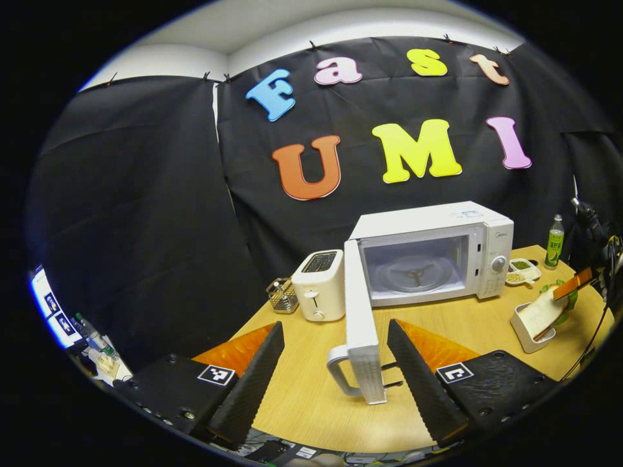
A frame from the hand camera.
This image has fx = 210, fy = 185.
Would you say the white microwave at (432, 250) or the wooden table at (309, 389) is farther from the camera? -> The white microwave, I'd say.
Which is further into the scene, the spot at pixel (200, 253) or the white toaster at (318, 285)? -> The spot at pixel (200, 253) is the farther one.
Which is closer: the spot at pixel (195, 117), the spot at pixel (332, 256)? -> The spot at pixel (332, 256) is the nearer one.
Estimate how far from the lens the spot at pixel (390, 184) is. (Unit: inches) -> 30.7 in.
Which lies at the greater depth: the spot at pixel (383, 296) or the spot at pixel (162, 267)? -> The spot at pixel (162, 267) is further.
Give me the range from the camera to the spot at pixel (185, 266). (Unit: inches) -> Close to 29.0 in.
What is the Euclidean distance between the white microwave at (432, 250) and the spot at pixel (390, 184), in inches? -> I'd say 14.1 in.
